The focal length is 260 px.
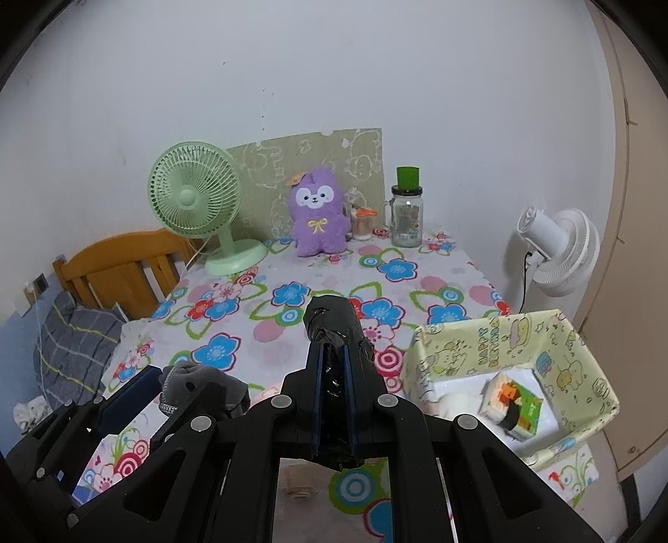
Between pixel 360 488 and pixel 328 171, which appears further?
pixel 328 171

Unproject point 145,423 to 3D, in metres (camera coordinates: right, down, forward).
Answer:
(-0.262, 0.193, 0.252)

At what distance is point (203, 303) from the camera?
19.30 inches

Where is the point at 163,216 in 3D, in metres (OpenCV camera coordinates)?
(-0.370, -0.153, 0.462)

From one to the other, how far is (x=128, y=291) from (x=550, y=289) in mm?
1464

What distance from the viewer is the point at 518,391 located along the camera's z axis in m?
0.204

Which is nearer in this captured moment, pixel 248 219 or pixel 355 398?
pixel 355 398

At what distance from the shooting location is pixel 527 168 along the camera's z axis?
579 millimetres

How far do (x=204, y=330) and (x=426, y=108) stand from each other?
73.2cm

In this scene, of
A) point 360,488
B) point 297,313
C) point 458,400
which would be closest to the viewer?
point 360,488

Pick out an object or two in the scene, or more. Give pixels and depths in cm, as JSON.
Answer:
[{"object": "paper-lined box", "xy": [514, 334], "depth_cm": 22.8}, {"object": "small printed packet", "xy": [517, 409], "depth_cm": 18.7}]

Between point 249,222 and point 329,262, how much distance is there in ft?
0.987

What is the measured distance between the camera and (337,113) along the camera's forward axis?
1.785ft

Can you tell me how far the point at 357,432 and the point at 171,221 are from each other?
21.86 inches

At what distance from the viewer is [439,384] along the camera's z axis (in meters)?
0.264

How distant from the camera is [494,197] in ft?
2.120

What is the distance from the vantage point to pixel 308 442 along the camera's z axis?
0.065 meters

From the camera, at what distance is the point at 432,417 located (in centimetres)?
7.4
